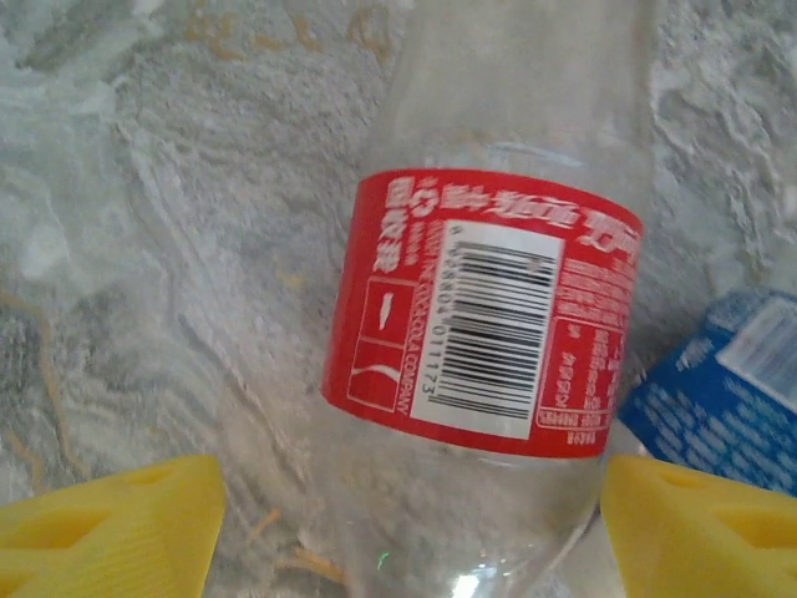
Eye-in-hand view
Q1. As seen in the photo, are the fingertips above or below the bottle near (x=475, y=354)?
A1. Below.

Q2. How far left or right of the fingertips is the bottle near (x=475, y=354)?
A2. Right 1.0 cm.

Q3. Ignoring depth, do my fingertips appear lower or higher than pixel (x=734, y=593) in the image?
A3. Higher.

